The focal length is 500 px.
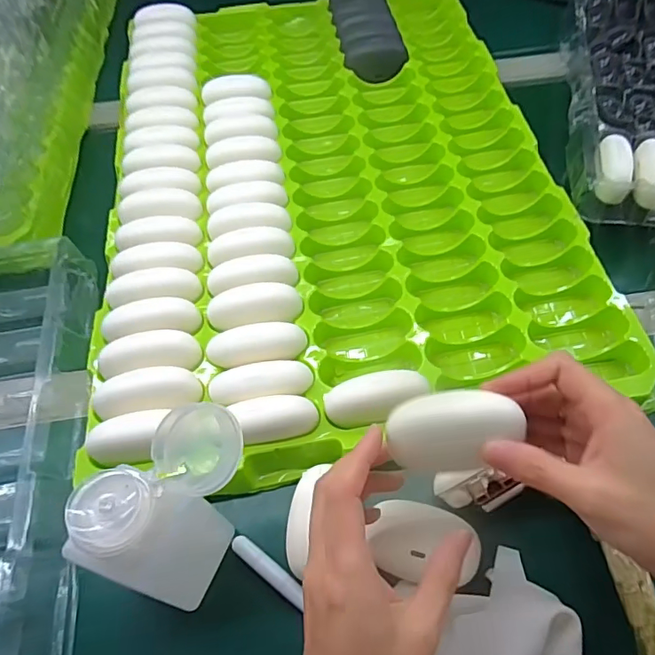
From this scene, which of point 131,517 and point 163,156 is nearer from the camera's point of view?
point 131,517

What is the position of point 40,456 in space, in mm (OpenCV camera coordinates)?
(-194, 89, 353)

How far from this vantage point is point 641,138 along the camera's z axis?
423 millimetres

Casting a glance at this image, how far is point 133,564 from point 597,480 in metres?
0.210

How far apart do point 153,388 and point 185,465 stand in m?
0.112

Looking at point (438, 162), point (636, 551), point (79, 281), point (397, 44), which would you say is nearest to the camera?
point (636, 551)

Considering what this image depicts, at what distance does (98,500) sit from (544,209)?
0.393 meters

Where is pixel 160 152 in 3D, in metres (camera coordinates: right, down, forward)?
(-0.151, -0.159, 0.489)

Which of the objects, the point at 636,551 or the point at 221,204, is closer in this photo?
the point at 636,551

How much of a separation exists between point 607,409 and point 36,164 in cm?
51.6

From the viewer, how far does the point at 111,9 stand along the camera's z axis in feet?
2.353

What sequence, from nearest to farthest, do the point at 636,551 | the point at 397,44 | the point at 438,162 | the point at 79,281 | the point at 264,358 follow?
1. the point at 636,551
2. the point at 264,358
3. the point at 79,281
4. the point at 438,162
5. the point at 397,44

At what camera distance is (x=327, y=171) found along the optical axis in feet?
1.678

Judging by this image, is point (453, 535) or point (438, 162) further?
point (438, 162)

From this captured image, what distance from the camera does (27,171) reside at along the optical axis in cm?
47.7

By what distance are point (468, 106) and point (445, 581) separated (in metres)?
0.483

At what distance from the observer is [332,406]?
0.323 metres

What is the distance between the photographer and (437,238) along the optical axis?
1.415 ft

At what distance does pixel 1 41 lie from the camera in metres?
0.433

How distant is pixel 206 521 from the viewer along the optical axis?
27.3 centimetres

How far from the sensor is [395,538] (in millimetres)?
275

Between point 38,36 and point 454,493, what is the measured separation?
22.17 inches

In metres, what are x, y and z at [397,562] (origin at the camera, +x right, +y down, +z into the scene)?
(0.040, 0.133, 0.271)
